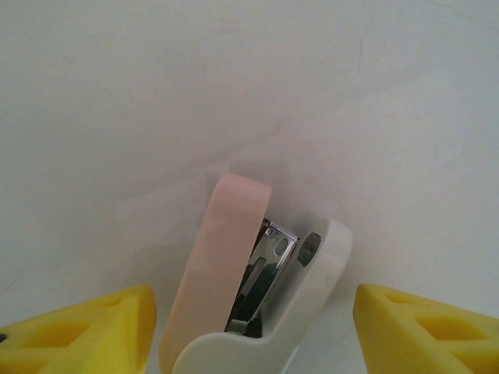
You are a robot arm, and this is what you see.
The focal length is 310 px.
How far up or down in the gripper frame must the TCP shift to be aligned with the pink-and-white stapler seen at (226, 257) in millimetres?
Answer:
up by 18
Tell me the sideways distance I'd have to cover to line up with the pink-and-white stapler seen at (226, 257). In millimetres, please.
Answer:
left by 8
